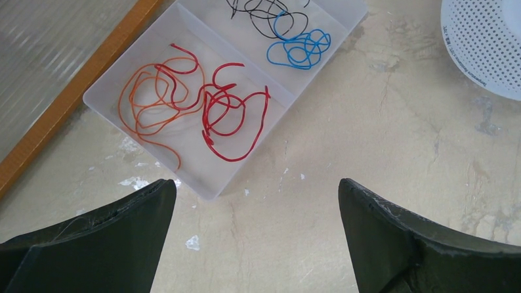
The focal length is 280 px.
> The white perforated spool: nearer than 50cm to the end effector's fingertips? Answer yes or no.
yes
